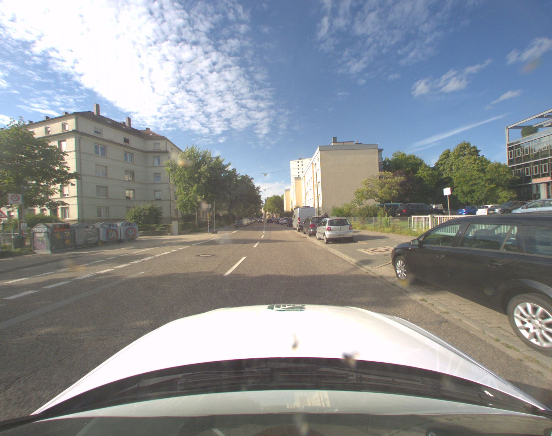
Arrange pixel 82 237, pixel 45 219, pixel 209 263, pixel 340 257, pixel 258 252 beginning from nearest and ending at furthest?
pixel 209 263 → pixel 340 257 → pixel 258 252 → pixel 82 237 → pixel 45 219

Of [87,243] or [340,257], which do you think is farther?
[87,243]

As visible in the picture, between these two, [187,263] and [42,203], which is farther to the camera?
[42,203]

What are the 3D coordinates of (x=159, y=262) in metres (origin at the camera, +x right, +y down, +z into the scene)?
(-4.13, 1.58, 8.41)

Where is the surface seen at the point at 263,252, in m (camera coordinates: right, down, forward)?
(-0.54, 1.50, 10.16)

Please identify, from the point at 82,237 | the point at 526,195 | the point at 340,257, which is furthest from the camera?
the point at 526,195

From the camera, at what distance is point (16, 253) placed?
14.2 metres

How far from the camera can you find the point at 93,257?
36.1 feet

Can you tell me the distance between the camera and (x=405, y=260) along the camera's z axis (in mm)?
5013

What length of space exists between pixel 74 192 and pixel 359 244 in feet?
122

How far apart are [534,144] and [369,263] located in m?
55.1

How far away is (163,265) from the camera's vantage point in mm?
7908

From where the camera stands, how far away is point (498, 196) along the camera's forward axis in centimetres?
3909

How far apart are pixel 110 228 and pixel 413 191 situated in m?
48.2

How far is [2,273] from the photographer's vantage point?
26.8 ft

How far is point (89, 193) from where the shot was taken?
108 ft

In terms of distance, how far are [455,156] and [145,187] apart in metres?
61.1

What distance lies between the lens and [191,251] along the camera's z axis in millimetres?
11242

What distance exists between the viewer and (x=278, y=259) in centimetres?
842

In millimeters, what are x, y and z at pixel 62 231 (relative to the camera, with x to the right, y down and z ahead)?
(-13306, 843, 14869)

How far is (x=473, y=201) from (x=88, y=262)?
54395mm

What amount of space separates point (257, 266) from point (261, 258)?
4.81 ft

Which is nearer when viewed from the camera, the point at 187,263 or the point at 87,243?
the point at 187,263
